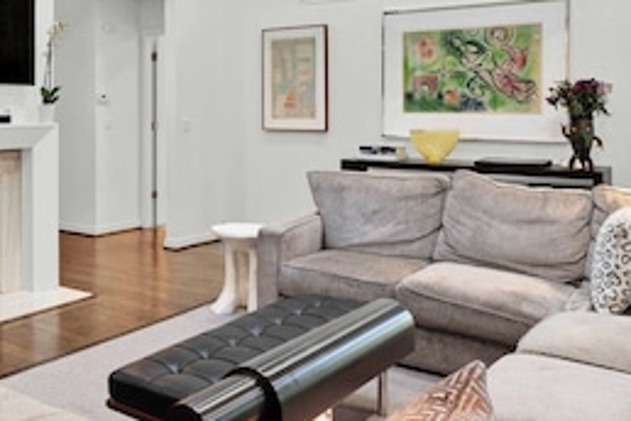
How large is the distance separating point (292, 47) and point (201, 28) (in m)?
0.79

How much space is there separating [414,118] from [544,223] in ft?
8.21

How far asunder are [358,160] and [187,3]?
1.95 metres

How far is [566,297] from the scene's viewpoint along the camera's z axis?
3.48 meters

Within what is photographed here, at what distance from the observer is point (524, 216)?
384 cm

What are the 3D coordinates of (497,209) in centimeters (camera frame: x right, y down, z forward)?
(83, -3, 391)

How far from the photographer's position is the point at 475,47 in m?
5.89

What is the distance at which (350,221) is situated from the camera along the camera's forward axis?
4252 mm

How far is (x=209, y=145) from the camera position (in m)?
6.64

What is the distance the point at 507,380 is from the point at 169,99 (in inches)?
173

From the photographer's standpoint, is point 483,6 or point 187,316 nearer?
point 187,316

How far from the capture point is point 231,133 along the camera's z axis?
6.80 m

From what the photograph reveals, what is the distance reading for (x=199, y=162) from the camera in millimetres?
6540

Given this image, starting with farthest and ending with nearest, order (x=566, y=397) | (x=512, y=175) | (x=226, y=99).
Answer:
(x=226, y=99) → (x=512, y=175) → (x=566, y=397)

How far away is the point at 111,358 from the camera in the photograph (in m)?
3.67

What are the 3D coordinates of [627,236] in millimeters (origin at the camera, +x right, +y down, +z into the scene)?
(1122, 71, 3181)

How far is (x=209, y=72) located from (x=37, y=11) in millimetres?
2115

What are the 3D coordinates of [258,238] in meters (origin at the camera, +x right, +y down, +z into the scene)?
(-0.32, 0.14, 4.07)

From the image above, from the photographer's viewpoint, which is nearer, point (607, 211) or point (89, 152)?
point (607, 211)

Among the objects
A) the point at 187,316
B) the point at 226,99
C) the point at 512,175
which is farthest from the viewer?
the point at 226,99

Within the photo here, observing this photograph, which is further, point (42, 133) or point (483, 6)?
point (483, 6)

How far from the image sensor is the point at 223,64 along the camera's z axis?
22.0 feet

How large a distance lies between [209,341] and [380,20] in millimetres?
4087
